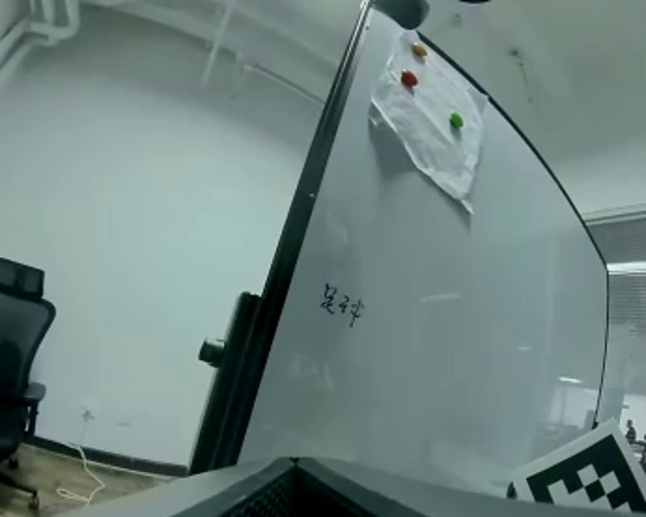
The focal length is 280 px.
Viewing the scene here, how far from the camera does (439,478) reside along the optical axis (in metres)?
0.297

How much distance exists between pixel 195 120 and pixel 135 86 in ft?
1.798

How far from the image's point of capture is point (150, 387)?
1.504 m

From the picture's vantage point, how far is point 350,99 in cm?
34.3

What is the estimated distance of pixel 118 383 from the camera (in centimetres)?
140.7

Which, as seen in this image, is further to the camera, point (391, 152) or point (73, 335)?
point (73, 335)

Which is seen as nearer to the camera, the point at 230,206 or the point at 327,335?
the point at 327,335

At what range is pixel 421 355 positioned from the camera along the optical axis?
1.030 ft

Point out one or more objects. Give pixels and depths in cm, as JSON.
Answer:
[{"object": "paper sheet", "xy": [434, 127], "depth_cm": 41.0}]

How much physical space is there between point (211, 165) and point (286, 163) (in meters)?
0.603

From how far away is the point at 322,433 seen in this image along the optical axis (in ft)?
0.782

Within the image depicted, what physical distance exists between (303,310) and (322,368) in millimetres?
59

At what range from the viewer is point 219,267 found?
1.890 metres

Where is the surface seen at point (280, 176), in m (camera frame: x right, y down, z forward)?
(-0.327, -0.665, 2.263)

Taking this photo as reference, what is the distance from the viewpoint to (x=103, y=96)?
1.663 metres

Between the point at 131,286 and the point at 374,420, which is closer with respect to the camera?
the point at 374,420

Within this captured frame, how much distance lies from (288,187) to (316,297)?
2120 mm

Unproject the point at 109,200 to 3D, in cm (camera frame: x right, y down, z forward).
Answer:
(-138.3, -44.4, 159.3)
